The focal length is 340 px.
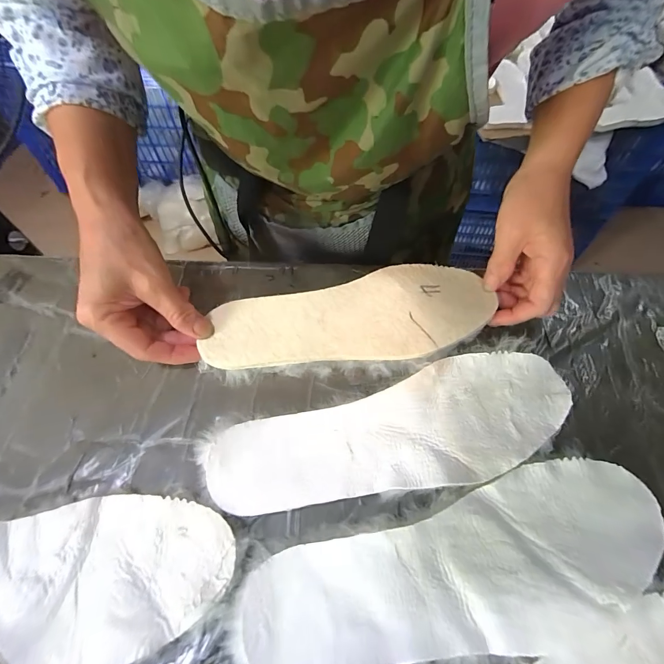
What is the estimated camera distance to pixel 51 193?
1724 mm

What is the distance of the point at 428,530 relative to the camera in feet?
0.670

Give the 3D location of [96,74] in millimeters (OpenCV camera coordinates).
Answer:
(-173, -190, 266)

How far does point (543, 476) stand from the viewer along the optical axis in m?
0.220

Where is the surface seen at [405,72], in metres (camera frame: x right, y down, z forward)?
(0.037, -0.126, 0.168)

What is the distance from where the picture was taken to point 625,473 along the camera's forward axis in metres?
0.221

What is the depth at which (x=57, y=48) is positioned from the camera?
0.255 meters

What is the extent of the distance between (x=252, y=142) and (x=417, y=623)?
293mm

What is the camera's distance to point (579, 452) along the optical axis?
0.759 ft

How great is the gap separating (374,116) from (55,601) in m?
0.329

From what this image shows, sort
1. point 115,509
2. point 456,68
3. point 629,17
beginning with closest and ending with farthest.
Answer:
point 456,68 < point 115,509 < point 629,17

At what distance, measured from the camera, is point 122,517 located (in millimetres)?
218

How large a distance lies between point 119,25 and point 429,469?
0.294 metres

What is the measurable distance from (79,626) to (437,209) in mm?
444

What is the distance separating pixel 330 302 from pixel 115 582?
9.10 inches

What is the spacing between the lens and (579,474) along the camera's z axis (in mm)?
220

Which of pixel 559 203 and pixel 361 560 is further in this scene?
pixel 559 203

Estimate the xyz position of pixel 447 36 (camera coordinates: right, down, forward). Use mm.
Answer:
(52, -132, 154)

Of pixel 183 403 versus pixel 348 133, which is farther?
pixel 183 403

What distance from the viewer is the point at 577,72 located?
250 mm

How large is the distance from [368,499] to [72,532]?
18.6cm

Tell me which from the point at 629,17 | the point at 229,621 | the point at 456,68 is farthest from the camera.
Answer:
the point at 629,17

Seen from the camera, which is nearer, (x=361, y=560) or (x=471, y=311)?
(x=361, y=560)
